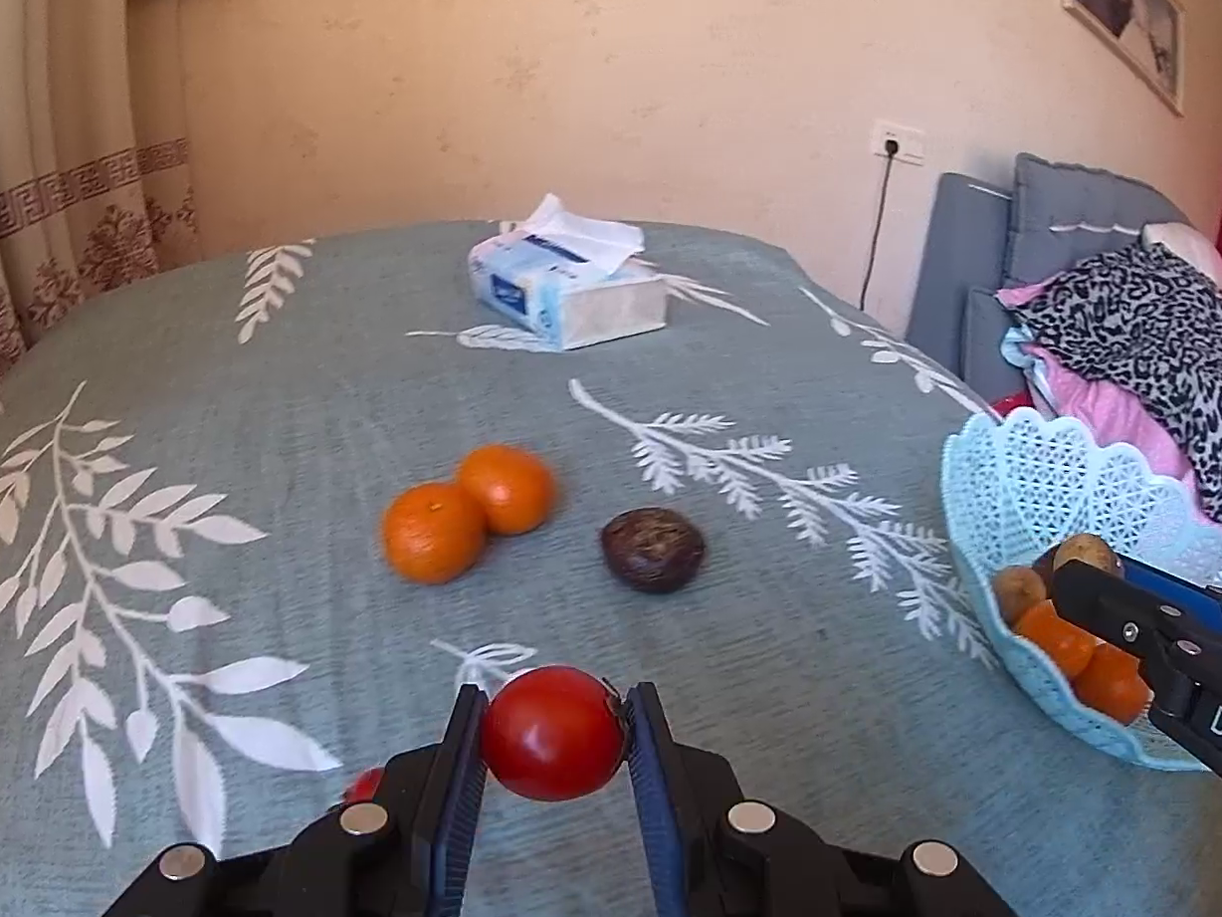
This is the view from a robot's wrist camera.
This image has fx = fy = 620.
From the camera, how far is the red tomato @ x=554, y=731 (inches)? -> The camera is 4.1 inches from the red tomato @ x=554, y=731.
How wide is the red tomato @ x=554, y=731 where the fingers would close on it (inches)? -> I'd estimate 1.0 inches.
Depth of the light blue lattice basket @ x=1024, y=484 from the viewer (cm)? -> I'd say 26.2 centimetres.
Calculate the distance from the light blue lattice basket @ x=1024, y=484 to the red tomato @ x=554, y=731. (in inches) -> 12.1 inches
